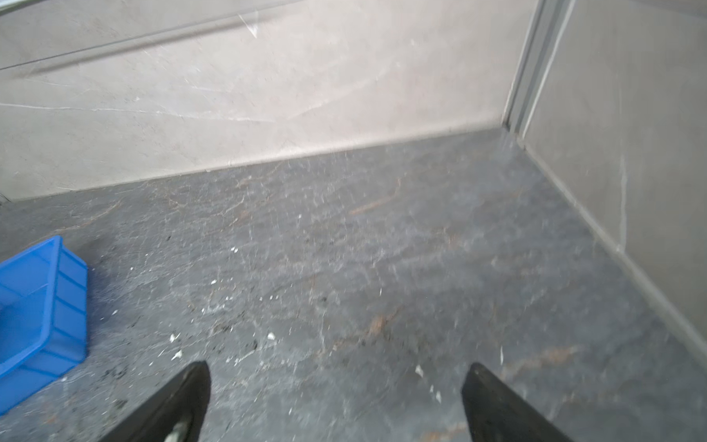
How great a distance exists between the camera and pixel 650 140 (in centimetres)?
32.7

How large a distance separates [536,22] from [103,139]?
2.669 feet

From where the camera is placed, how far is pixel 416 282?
0.316m

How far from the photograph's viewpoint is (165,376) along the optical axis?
0.277 meters

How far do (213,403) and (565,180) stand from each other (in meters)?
0.562

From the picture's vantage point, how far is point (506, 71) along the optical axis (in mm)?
467

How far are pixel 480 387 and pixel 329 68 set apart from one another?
47.8 cm

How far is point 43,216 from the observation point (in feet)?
1.671

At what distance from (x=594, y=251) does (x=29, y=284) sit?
76.4 cm

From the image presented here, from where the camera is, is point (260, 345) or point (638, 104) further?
point (638, 104)

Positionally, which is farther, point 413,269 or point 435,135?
point 435,135

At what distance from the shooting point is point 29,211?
529 millimetres

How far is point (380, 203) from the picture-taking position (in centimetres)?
40.7

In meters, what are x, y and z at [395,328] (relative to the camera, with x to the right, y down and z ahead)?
(0.043, 0.108, 0.284)

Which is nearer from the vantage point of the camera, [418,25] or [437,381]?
[437,381]

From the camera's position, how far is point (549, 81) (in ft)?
1.456

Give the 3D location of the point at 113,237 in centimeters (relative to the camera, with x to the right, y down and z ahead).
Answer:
(-42.4, 2.7, 43.8)
